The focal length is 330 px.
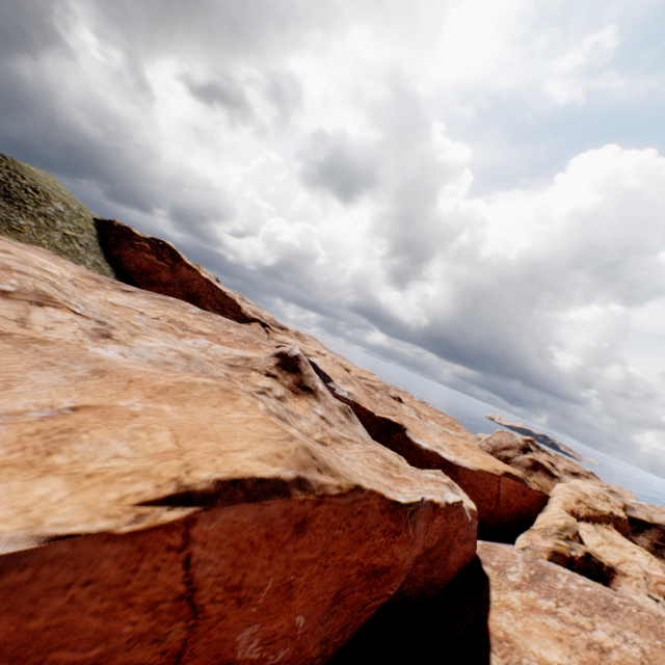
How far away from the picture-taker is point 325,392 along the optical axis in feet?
90.5

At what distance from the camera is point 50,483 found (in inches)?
215

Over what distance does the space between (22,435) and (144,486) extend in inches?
114

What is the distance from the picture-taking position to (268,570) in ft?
22.0

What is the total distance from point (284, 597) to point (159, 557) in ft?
11.2

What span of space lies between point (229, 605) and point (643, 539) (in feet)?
153

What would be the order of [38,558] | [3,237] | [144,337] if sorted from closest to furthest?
[38,558] < [144,337] < [3,237]

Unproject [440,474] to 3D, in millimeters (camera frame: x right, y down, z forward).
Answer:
(6893, 9091, 21312)

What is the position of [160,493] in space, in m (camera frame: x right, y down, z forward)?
(-2.96, 2.76, 5.72)

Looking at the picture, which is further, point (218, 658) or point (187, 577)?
point (218, 658)

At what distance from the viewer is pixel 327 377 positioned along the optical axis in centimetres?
3341

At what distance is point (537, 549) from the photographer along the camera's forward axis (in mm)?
24594

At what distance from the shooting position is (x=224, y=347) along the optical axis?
27.8 meters

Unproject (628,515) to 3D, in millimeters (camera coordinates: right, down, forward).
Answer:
(31756, 19701, 35719)

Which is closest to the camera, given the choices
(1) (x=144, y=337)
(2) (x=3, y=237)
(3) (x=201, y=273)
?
(1) (x=144, y=337)

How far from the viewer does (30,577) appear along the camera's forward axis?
424cm

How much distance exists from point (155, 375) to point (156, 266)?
42.0 meters

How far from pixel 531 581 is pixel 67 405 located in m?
23.1

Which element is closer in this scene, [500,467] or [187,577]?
[187,577]

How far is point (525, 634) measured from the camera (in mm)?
15266

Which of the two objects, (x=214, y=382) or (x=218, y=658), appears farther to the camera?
(x=214, y=382)

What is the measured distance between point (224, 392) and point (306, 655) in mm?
7809

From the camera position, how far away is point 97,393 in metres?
8.73
